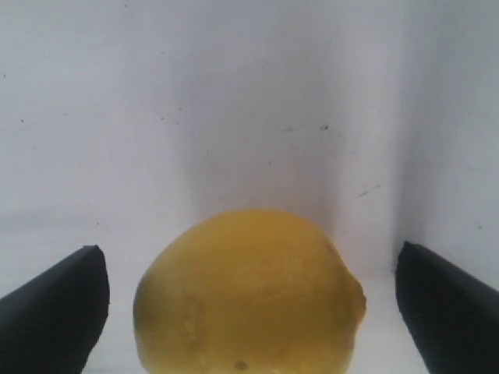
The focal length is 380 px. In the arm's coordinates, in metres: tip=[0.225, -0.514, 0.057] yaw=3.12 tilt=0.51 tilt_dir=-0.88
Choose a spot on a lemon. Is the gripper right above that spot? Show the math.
Lemon: at (249, 296)
Going straight down, the gripper lands at: (253, 272)
Offset right in the picture ≈ 0.009 m
Offset up in the picture ≈ 0.001 m
Picture right, in the arm's axes = (cos(yaw), sin(yaw)) = (cos(3.12), sin(3.12)) = (-1.000, 0.022)
Picture up, in the arm's axes = (-sin(yaw), cos(yaw)) = (-0.022, -1.000)
Move = offset right × picture right + offset up × picture up = 0.009 × (-1.000, 0.022) + 0.001 × (-0.022, -1.000) = (-0.009, -0.001) m
New position = tip + move = (0.225, -0.514) + (-0.009, -0.001) = (0.216, -0.515) m
Length of the move = √((-0.009)² + (-0.001)²) = 0.009 m
Lined up (within 0.02 m)? 0.009 < 0.02, so yes
